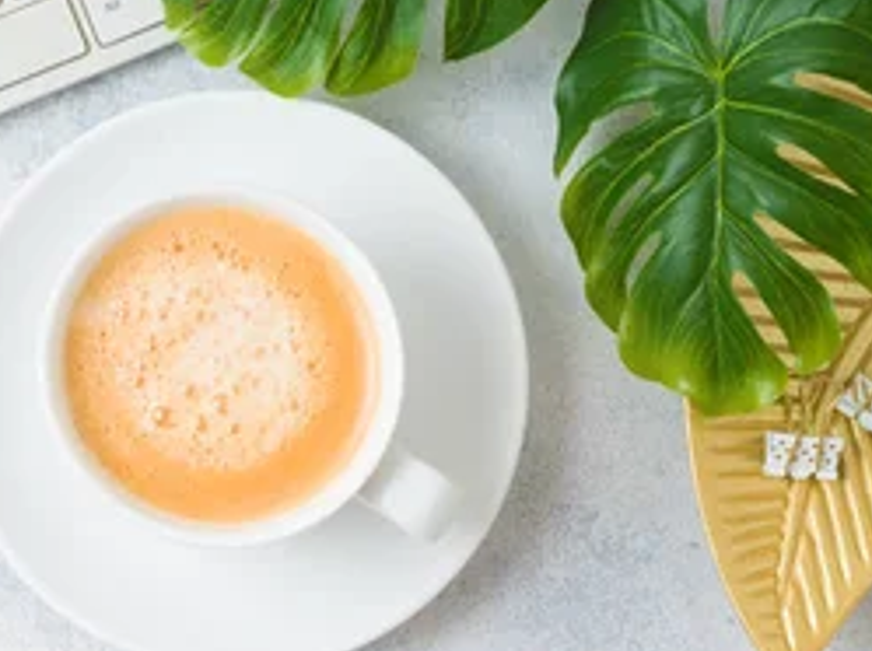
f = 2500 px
**Question:** Teleop here, how wide is the coffee with foam @ (218, 365) so I can set the jaws? (Unit: mm) Format: JSON
**Answer:** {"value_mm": 82}

**Question:** Teleop here, how wide is the white coffee cup @ (365, 463) so I can set the jaws? (Unit: mm) Format: JSON
**Answer:** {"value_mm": 85}

**Question:** What depth does the camera see the coffee with foam @ (218, 365) at? (Unit: mm) Format: JSON
**Answer:** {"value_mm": 655}

